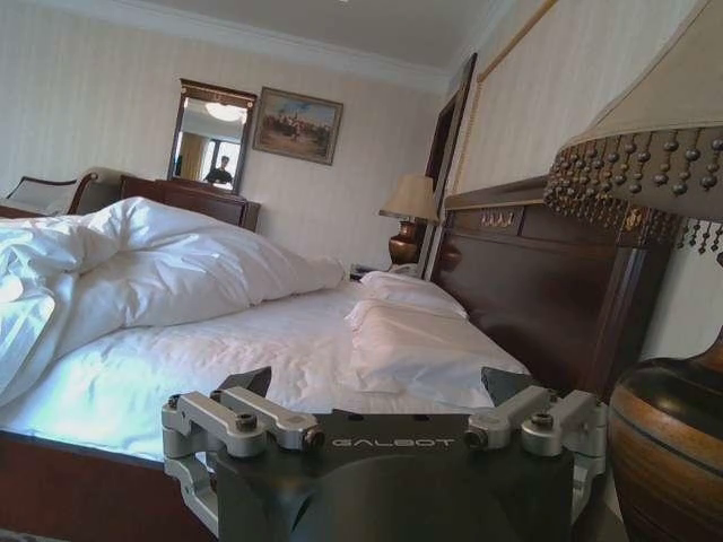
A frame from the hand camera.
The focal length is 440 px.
distance from camera to the spot at (130, 160)?
4.38 m
Which one is more in the foreground, the spot at (112, 288) or the spot at (517, 295)?
the spot at (112, 288)
Depth reading at the spot at (142, 388)?
0.89 m
Work out how far the spot at (541, 116) is from the camera's viewpoint.
1.64 m
the camera and the spot at (285, 270) less than 2 m apart? Return a boolean.
true
What is the depth value of the spot at (180, 37)?
4.23 m
Estimate, in the real 3D scene, the distance from the spot at (541, 116) to the spot at (285, 270).
1.11 m
